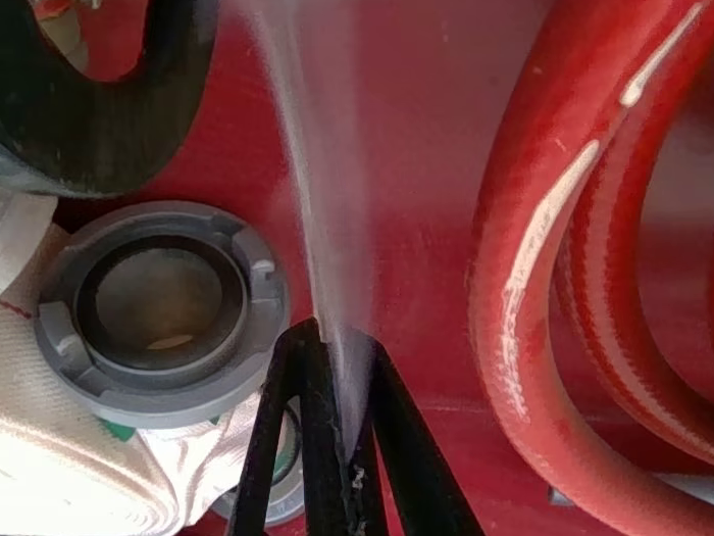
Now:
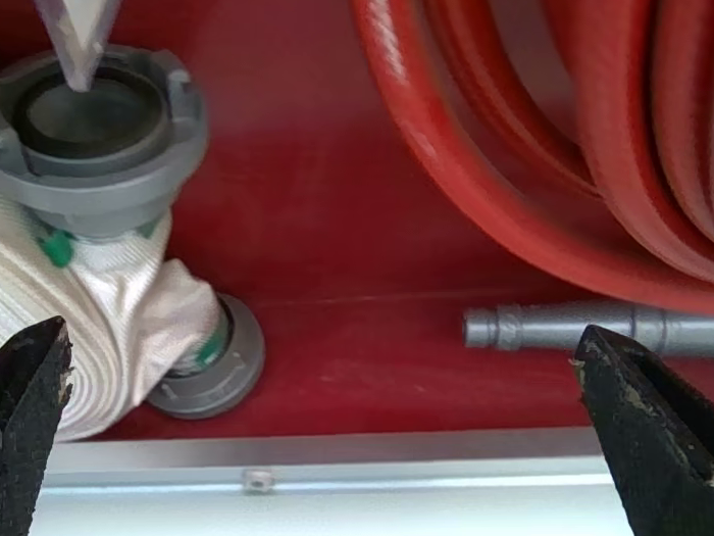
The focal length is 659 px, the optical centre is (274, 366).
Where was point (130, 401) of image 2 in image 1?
[184, 523]
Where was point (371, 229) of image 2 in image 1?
[461, 359]
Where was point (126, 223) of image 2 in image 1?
[193, 417]
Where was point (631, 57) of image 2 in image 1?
out of view
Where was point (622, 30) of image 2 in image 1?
out of view
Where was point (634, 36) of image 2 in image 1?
out of view
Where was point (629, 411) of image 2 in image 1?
on the gripper
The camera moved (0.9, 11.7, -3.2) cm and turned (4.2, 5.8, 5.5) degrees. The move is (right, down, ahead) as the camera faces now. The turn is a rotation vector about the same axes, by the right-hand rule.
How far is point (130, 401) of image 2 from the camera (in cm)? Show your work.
Match in image 1: (184, 523)
Lens distortion: small
Corrected for the turn = (184, 523) rotated by (-4.2, -5.8, -5.5) degrees = (131, 590)
Shift in y = 590 − 401 = 189 px
Pixels from centre = 590 − 366 = 224 px
Depth = (focal length × move down − pixels from centre × move ahead) / shift = (659 × 11.7 − 224 × (-3.2)) / 189 = (7710.3 − (-716.8)) / 189 = 8427.1 / 189 = 44.6 cm
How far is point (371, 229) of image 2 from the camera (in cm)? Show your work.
Match in image 1: (461, 359)
Lens distortion: small
Corrected for the turn = (461, 359) rotated by (-4.2, -5.8, -5.5) degrees = (392, 393)
Shift in y = 393 − 229 = 164 px
Pixels from centre = 393 − 366 = 27 px
Depth = (focal length × move down − pixels from centre × move ahead) / shift = (659 × 11.7 − 27 × (-3.2)) / 164 = (7710.3 − (-86.4)) / 164 = 7796.7 / 164 = 47.5 cm
